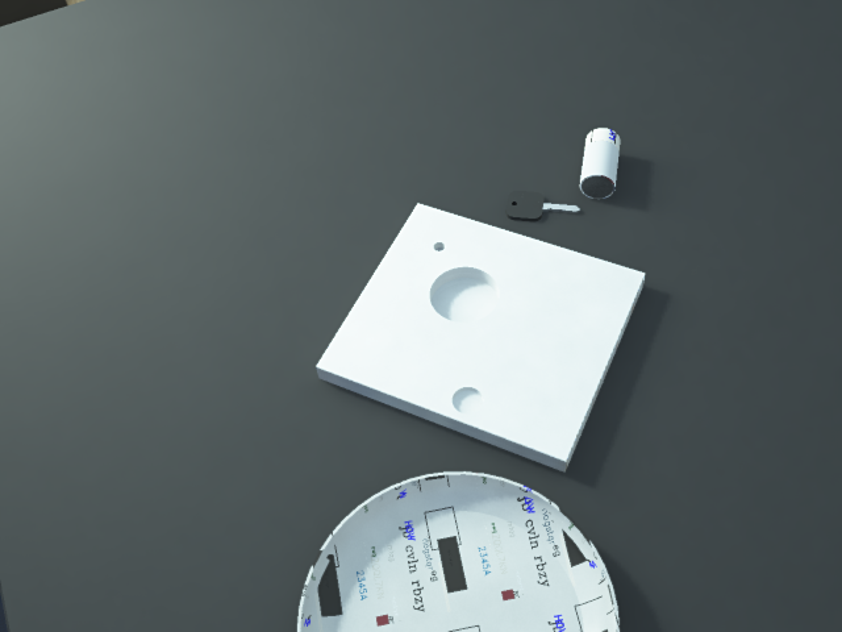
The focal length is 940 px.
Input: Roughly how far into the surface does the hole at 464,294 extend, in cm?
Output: 1.2
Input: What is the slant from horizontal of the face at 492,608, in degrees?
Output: 0
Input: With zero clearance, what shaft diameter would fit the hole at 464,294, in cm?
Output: 4.8
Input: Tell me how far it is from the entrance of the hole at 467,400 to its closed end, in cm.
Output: 0.5
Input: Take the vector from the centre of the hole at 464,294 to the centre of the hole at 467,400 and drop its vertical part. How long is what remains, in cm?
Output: 8.4
